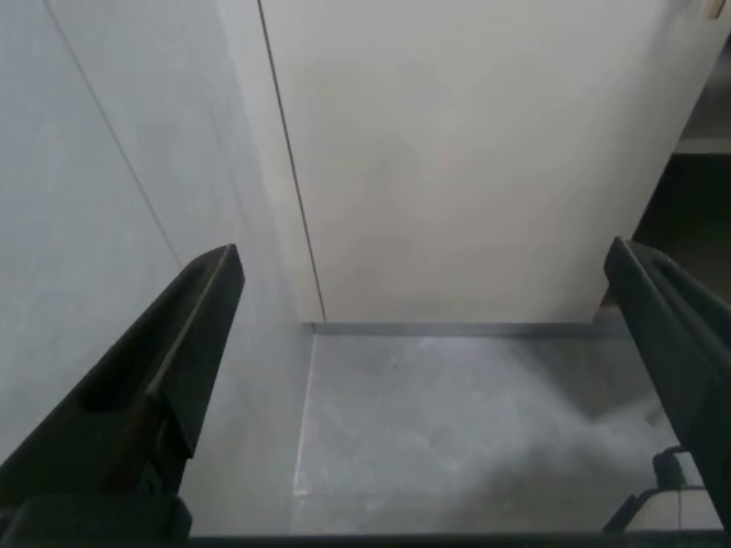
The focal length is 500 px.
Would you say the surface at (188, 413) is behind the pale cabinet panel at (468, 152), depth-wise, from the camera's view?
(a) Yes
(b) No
b
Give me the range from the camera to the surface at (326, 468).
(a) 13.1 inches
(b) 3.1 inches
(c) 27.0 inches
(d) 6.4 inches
c
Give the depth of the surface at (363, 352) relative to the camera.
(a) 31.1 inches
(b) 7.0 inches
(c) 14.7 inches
a
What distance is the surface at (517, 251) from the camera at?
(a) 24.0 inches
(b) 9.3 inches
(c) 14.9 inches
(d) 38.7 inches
a
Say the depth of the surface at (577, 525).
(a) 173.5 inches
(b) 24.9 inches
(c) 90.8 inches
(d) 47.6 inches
b
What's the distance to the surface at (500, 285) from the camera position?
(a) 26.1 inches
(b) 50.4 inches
a
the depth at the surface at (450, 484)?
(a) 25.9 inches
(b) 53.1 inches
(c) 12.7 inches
a
